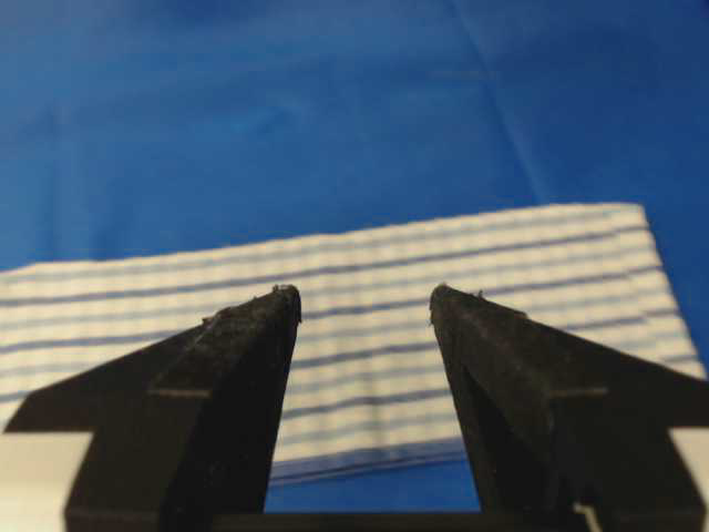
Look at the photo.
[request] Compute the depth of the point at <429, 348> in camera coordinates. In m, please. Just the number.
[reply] 0.371
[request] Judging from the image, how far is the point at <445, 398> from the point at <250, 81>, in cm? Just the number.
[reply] 26.0
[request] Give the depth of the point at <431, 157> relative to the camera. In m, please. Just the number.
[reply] 0.446
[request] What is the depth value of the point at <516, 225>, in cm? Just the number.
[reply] 41.0
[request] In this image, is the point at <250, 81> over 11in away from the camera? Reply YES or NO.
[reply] YES
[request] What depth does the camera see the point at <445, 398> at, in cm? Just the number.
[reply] 35.4
